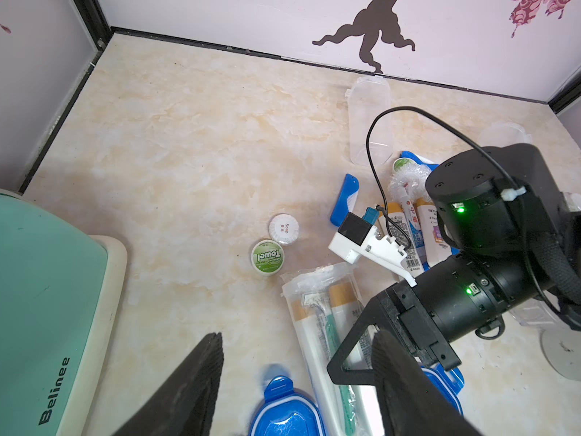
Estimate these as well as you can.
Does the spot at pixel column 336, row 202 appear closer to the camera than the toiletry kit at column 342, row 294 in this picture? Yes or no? no
